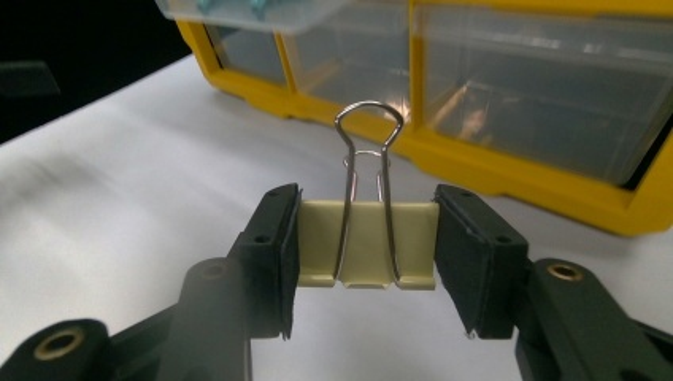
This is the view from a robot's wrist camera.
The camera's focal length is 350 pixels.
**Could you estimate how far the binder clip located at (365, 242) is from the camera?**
Its depth is about 9.4 cm.

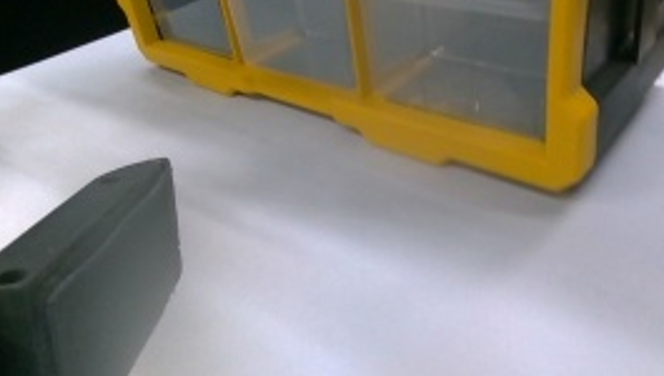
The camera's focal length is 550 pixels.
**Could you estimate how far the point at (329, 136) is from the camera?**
Its depth is about 34.3 cm.

